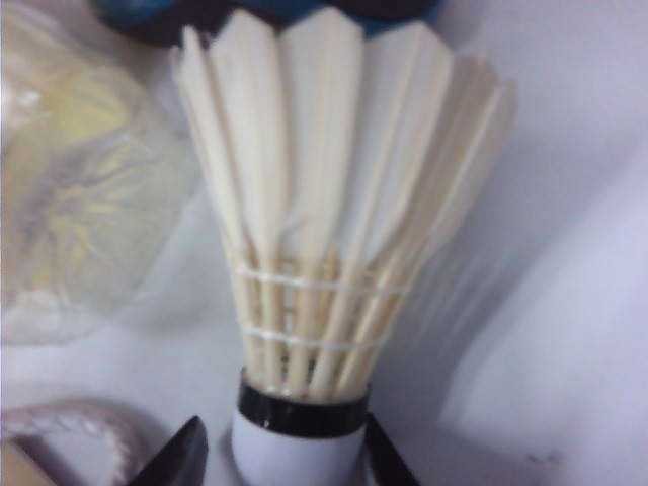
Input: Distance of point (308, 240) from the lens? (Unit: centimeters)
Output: 7.2 centimeters from the camera.
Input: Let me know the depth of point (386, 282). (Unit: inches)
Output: Close to 3.0 inches.
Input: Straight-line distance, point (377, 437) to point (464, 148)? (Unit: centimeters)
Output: Close to 5.5 centimeters.
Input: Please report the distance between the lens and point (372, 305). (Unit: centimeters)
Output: Estimated at 7.8 centimeters.
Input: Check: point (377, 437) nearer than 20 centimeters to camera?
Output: Yes.
